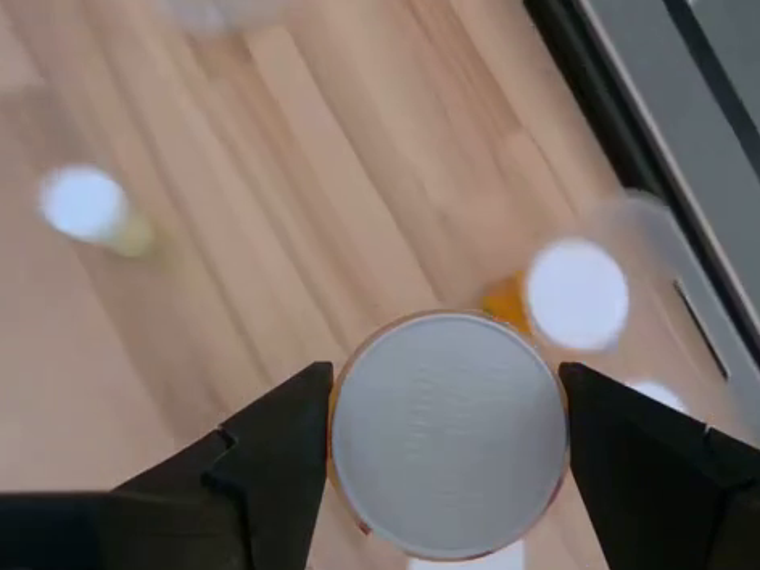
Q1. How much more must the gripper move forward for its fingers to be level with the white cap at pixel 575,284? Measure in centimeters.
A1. 10.6 cm

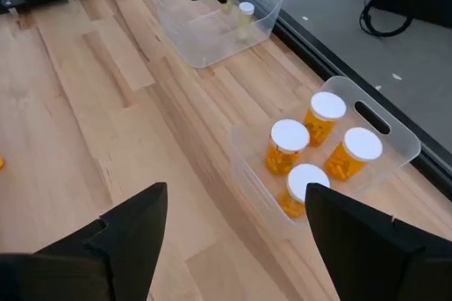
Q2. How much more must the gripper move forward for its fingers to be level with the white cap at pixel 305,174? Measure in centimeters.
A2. 18.5 cm

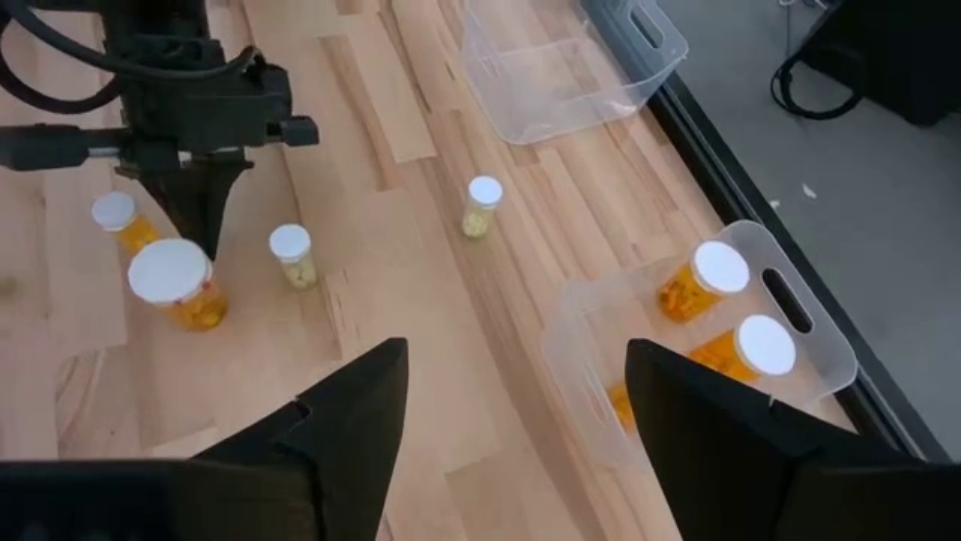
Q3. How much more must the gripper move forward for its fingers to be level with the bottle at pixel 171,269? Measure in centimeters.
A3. 19.4 cm

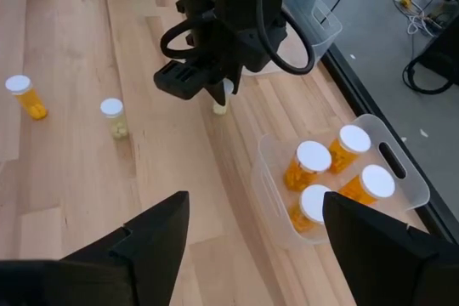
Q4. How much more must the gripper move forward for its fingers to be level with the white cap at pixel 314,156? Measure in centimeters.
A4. 22.6 cm

